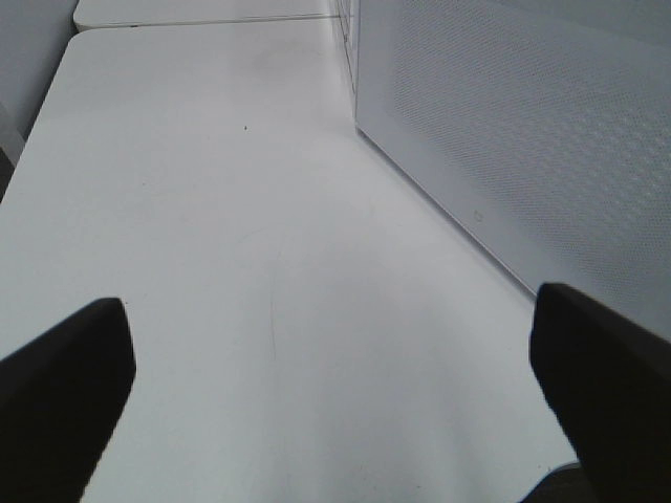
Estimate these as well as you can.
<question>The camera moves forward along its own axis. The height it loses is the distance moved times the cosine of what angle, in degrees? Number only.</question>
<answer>37</answer>
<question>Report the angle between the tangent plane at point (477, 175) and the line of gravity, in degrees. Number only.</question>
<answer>1</answer>
